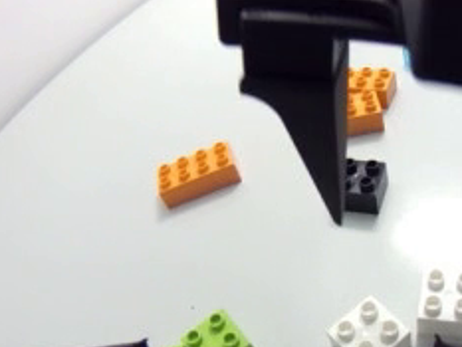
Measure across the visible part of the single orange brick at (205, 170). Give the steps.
Actual size ~ 6.5 cm
Edges: (158, 190), (235, 159)
Apparent size = sqrt((235 - 158)**2 + (190 - 159)**2) = 83 px
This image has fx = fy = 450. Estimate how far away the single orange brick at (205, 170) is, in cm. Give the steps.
Depth = focal length * actual size / apparent size = 450 * 6.5 / 83 = 35.2 cm
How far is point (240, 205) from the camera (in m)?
0.331
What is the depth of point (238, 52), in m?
0.497
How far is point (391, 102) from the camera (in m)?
0.364
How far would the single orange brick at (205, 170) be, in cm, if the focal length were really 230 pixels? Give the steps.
Depth = focal length * actual size / apparent size = 230 * 6.5 / 83 = 18.0 cm
